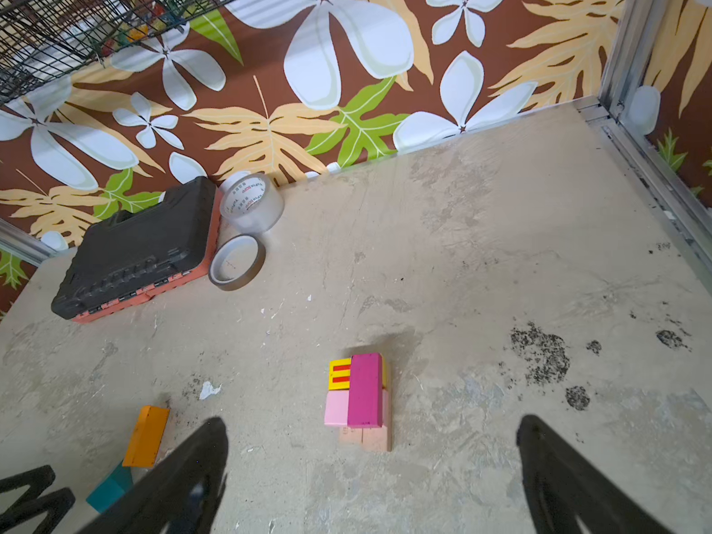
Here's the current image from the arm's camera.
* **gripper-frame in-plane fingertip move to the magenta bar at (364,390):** left: 0.2 centimeters, down: 14.0 centimeters
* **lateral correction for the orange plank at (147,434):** left
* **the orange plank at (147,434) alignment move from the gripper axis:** left: 25.6 centimeters, down: 24.3 centimeters
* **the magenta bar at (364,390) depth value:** 28.3 centimeters
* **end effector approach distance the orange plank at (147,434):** 17.4 centimeters
